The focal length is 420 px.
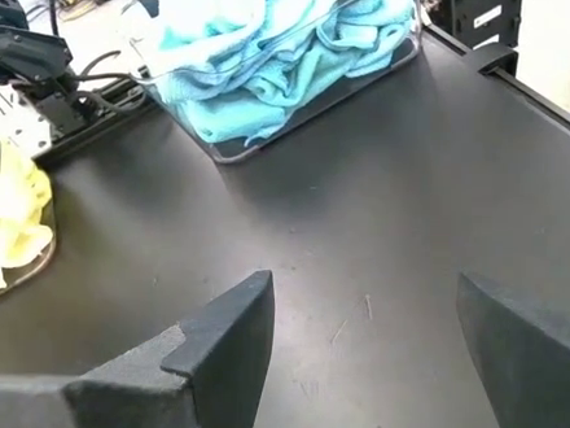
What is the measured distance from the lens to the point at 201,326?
76 millimetres

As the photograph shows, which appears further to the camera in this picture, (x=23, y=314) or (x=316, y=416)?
(x=23, y=314)

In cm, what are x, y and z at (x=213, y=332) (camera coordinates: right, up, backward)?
(-1.2, -2.0, -7.3)

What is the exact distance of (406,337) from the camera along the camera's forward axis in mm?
246

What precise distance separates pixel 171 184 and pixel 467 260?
0.274 meters

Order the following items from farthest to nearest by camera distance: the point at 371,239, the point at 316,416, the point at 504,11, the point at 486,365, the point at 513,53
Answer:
the point at 504,11 > the point at 513,53 > the point at 371,239 > the point at 316,416 > the point at 486,365

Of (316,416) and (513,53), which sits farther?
(513,53)

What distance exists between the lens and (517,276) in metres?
0.242

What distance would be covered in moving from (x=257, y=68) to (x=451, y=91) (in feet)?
0.547

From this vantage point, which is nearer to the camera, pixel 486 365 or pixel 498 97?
pixel 486 365

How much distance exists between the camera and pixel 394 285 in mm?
268

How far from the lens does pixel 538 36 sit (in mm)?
1394

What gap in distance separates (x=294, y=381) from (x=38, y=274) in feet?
0.894

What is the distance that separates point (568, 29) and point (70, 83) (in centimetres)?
158.6

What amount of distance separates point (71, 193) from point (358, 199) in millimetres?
305

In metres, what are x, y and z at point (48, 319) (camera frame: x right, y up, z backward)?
(-0.192, -0.087, -0.362)

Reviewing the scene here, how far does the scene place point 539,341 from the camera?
0.067 m

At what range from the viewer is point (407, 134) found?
34.1 cm

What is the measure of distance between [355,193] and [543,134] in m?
0.147

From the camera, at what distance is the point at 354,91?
38.7 centimetres

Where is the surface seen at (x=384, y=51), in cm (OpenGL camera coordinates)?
(8.8, 14.3, -36.5)

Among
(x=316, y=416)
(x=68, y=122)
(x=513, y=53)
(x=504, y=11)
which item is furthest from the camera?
(x=504, y=11)

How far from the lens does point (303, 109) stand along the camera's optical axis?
38.3cm
